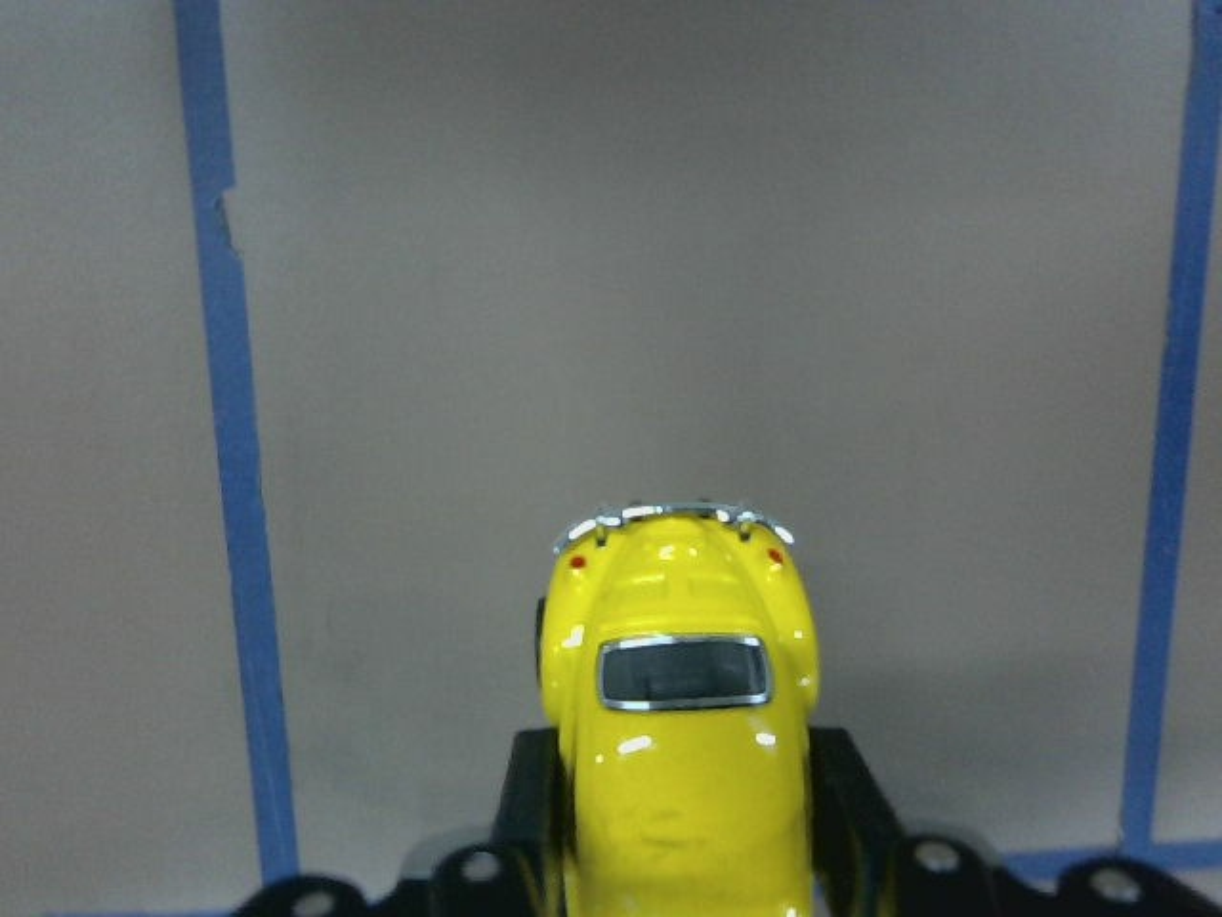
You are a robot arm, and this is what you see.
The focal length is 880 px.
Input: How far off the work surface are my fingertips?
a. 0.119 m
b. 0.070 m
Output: b. 0.070 m
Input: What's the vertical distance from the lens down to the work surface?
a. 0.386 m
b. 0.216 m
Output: b. 0.216 m
